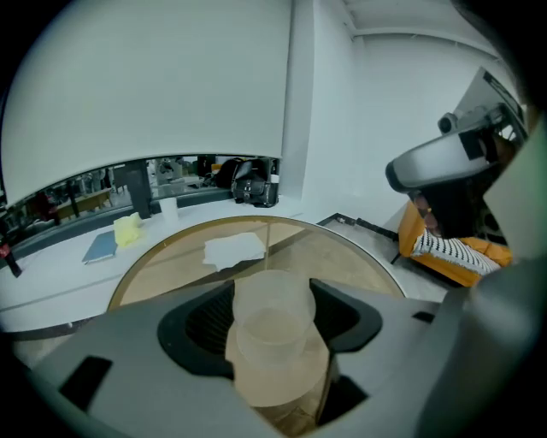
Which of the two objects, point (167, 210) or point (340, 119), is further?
point (340, 119)

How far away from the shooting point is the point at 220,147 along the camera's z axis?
60.1 cm

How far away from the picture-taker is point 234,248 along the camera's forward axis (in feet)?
0.937

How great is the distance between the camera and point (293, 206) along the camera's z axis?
34.96 inches

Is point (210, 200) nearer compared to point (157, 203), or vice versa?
point (157, 203)

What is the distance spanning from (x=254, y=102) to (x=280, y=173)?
0.526 meters

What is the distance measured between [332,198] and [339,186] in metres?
0.179

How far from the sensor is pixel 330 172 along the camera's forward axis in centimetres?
109.4

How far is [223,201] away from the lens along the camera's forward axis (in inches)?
31.96

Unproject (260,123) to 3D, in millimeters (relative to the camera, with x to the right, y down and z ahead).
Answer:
(-79, -592, 694)

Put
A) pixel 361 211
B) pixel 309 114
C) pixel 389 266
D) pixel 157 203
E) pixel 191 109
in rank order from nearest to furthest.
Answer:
pixel 191 109, pixel 157 203, pixel 309 114, pixel 389 266, pixel 361 211

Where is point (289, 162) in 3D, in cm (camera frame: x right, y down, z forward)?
(11.9, -41.7, 89.7)

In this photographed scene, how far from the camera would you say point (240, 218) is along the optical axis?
0.463m

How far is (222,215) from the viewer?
63.7 centimetres

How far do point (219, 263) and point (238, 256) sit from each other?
42 millimetres

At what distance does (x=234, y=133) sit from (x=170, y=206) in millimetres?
499

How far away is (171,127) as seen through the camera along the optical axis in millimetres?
412
